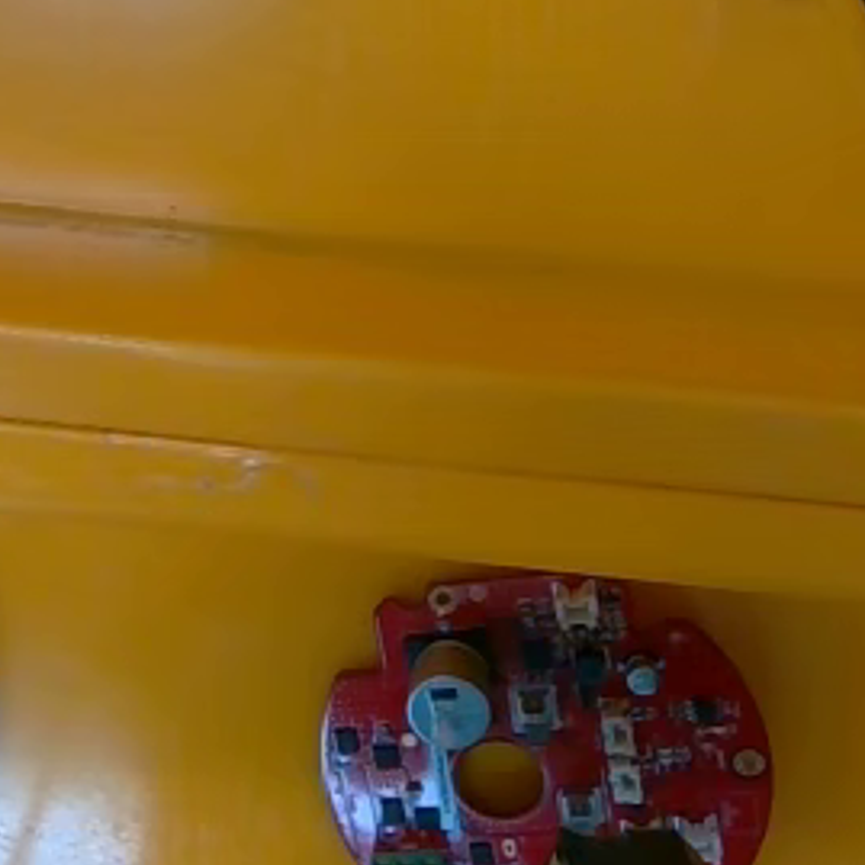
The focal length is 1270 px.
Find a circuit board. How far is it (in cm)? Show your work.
Pixel: (602, 718)
Edge pixels: (337, 815), (746, 690)
Size in the image = sqrt((746 - 337)^2 + (815 - 690)^2) = 428 px
True size: about 8.9 cm
Distance from the camera = focal length * true size / size in the image = 1270 * 8.9 / 428 = 26.4 cm
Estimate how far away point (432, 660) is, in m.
0.249
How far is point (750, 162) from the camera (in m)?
0.240
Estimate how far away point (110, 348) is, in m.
0.186
